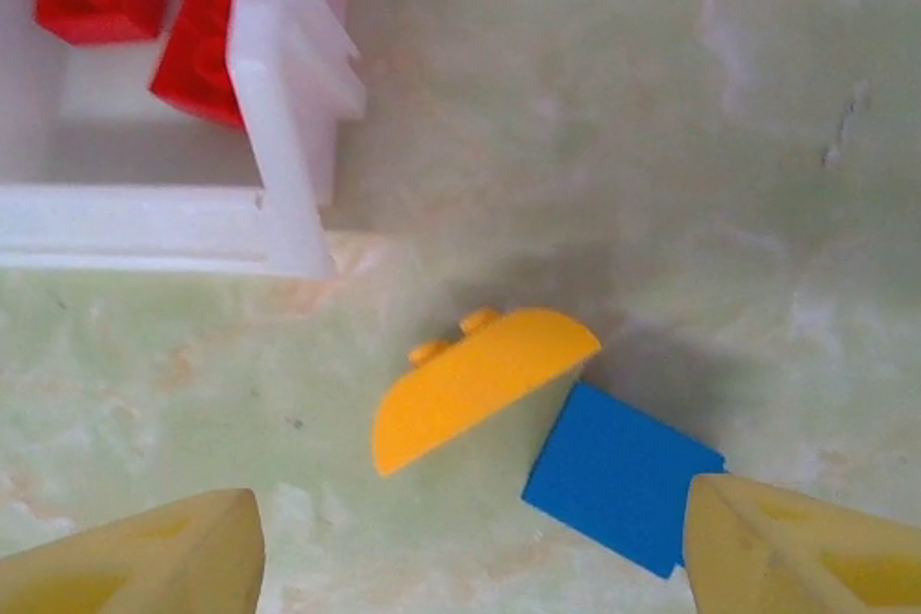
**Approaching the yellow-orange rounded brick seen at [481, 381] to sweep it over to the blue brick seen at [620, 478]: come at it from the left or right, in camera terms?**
left

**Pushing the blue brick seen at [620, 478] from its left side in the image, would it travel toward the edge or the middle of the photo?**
the edge

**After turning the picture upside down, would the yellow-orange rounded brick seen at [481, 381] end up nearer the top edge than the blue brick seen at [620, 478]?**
no

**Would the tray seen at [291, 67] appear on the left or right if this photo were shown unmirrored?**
left

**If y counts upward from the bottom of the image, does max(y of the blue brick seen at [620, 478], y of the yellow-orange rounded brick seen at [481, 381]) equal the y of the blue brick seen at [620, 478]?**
no

